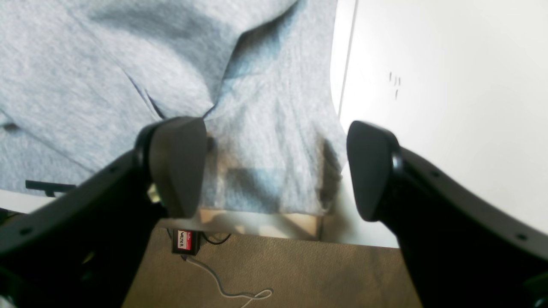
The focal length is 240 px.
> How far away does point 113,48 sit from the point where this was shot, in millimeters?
134 mm
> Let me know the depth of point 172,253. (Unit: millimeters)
919 mm
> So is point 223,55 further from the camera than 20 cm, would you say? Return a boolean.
false
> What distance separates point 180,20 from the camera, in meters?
0.116 m
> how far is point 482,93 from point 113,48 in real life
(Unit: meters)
0.241 m
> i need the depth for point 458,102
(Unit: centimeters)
16.3 cm
